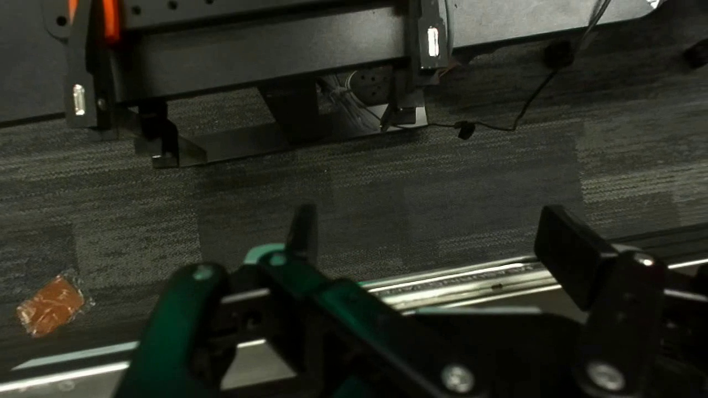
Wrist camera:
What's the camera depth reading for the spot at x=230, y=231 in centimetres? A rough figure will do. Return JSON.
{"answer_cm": 115}
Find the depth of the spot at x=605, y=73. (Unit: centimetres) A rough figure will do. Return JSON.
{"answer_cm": 119}
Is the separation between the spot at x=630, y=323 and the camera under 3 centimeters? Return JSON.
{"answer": false}
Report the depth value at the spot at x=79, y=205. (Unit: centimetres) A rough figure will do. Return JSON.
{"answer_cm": 115}
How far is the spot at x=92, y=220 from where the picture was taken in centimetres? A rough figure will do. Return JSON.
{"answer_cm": 115}
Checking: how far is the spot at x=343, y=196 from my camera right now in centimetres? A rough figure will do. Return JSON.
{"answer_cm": 116}
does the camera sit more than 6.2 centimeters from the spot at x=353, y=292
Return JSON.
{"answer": true}
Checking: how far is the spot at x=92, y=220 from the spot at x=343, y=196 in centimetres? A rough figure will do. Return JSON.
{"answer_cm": 71}
